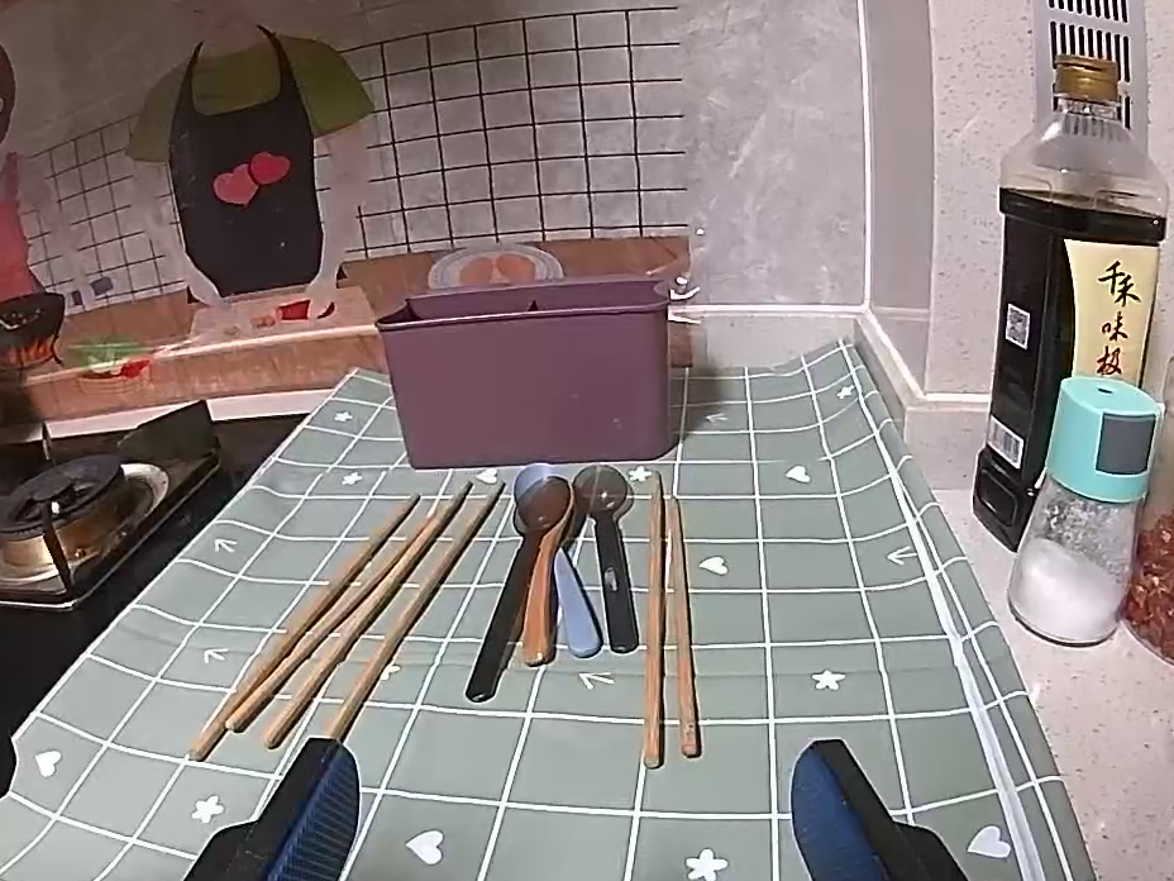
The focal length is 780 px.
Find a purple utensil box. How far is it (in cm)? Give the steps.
Pixel: (504, 374)
Opposite edges: (391, 379), (666, 366)
Size in pixels = √((666 - 391)² + (379 - 366)²) = 275 px
Real size ≈ 18.0 cm
Distance = focal length × real size / size in pixels = 780 × 18.0 / 275 = 51.1 cm
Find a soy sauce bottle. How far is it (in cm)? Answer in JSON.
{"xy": [1081, 191], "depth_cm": 28.5}
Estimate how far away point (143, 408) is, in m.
0.749
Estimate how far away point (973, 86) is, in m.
0.334
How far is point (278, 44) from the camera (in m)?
0.544
